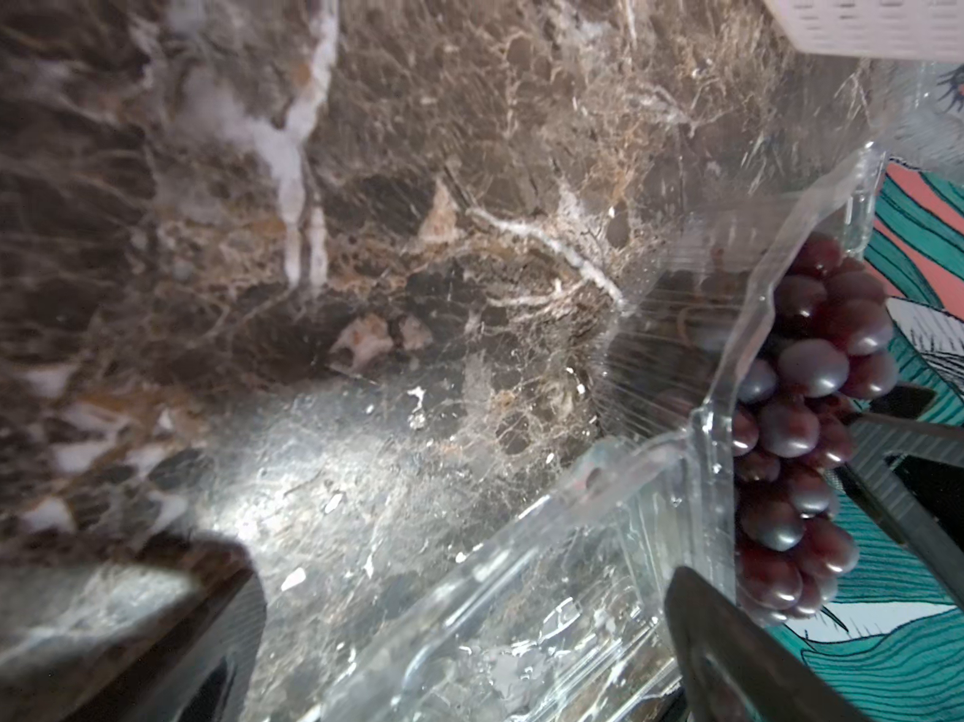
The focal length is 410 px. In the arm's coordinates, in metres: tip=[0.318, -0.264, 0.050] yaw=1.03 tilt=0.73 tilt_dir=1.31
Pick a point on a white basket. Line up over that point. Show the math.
White basket: pixel (860, 32)
Going straight down, the gripper lands at: (388, 518)
Error right in the picture ≈ 0.211 m
Error up in the picture ≈ 0.148 m
Picture right, in the arm's axes = (cos(yaw), sin(yaw)) = (cos(1.03), sin(1.03)) = (0.515, 0.857)
Picture up, in the arm's axes = (-sin(yaw), cos(yaw)) = (-0.857, 0.515)
Move = error right × picture right + error up × picture up = 0.211 × (0.515, 0.857) + 0.148 × (-0.857, 0.515) = (-0.018, 0.257) m
New position = tip + move = (0.318, -0.264) + (-0.018, 0.257) = (0.300, -0.007) m
Length of the move = √((-0.018)² + 0.257²) = 0.258 m
Already lined up (within 0.02 m)? 0.258 ≥ 0.02, so no
